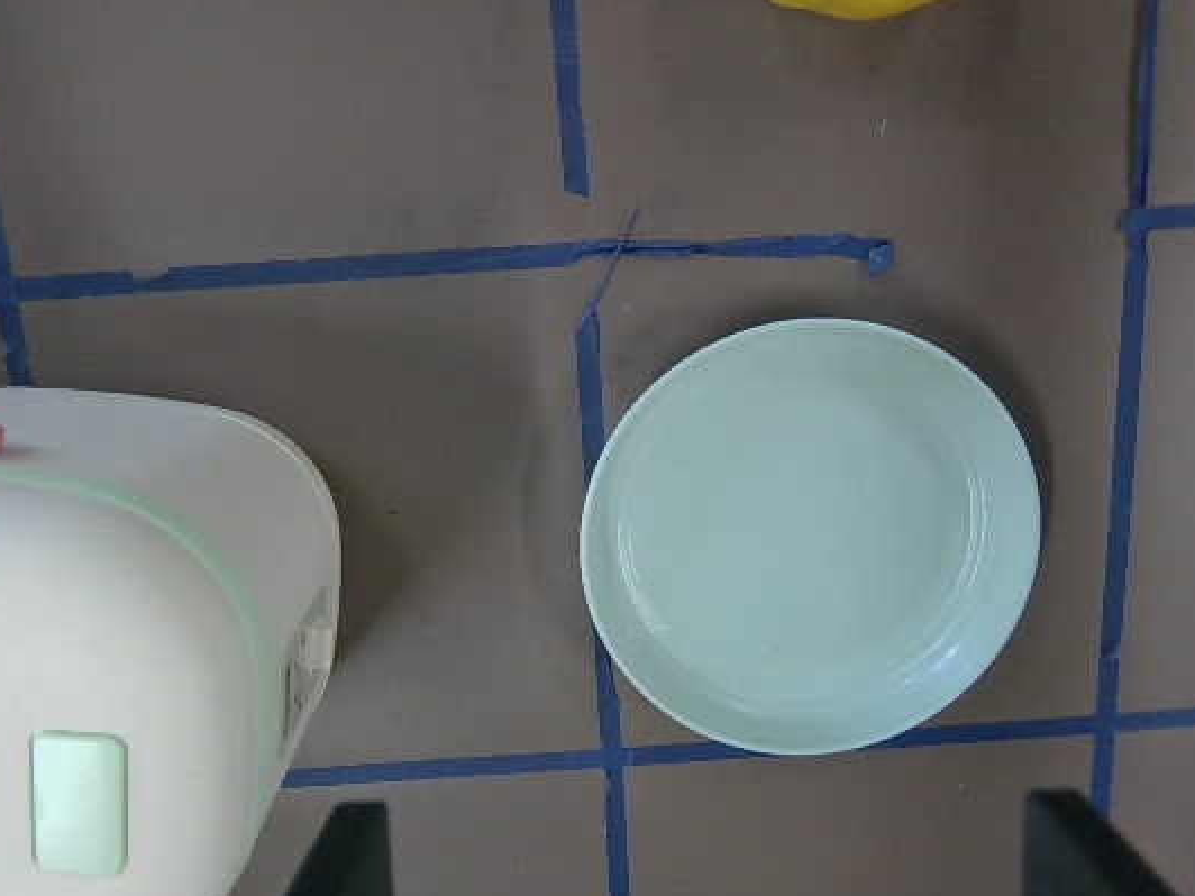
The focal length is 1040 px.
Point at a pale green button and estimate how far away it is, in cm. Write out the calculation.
Pixel: (81, 769)
Edge pixels: (32, 803), (126, 803)
Span in the image = 126 - 32 = 94 px
Real span ≈ 2.6 cm
Depth = focal length * real span / span in the image = 1040 * 2.6 / 94 = 28.8 cm
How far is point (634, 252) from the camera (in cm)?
44.1
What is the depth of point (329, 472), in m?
0.462
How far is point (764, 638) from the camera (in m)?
0.477
